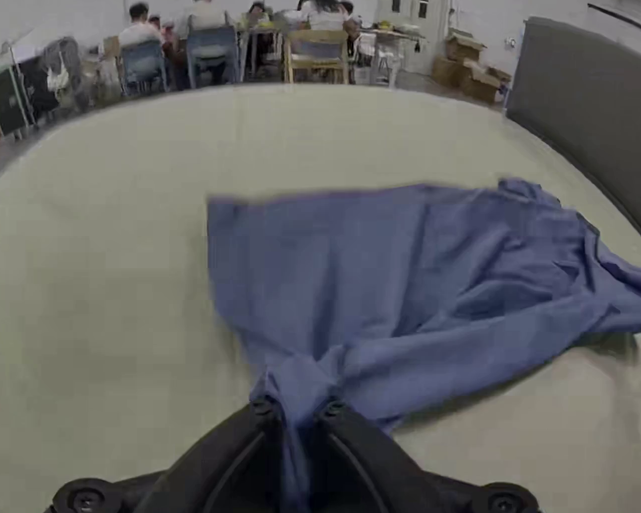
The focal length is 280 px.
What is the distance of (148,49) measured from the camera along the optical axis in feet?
6.74

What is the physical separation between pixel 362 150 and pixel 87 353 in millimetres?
486

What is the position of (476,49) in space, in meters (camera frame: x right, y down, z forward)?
(3.179, -4.112, 4.151)

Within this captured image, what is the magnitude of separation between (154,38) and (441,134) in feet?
9.98

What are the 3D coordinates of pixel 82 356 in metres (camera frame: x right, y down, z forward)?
(-0.204, 0.085, 0.176)

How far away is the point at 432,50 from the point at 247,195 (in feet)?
21.82

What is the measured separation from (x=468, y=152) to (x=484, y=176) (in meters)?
0.10

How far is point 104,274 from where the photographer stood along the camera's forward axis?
239mm

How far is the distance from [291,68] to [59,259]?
2684mm

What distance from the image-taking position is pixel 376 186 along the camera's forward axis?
0.39 metres

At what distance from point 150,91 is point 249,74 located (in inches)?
51.43

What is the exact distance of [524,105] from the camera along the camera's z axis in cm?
89.8

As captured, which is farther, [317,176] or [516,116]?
[516,116]

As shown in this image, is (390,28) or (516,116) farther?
(390,28)

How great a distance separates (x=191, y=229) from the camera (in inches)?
11.69

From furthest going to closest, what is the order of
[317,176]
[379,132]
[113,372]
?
[379,132] → [317,176] → [113,372]

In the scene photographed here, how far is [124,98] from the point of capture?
8.711 feet

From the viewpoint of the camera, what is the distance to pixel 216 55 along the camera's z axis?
7.098 feet

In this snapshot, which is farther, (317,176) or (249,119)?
(249,119)

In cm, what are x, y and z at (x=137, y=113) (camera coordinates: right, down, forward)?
(-50.3, -41.2, 62.2)

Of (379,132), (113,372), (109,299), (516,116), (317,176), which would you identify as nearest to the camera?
(113,372)

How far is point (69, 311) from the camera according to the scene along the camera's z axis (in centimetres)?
20.2

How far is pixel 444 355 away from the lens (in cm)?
16.5
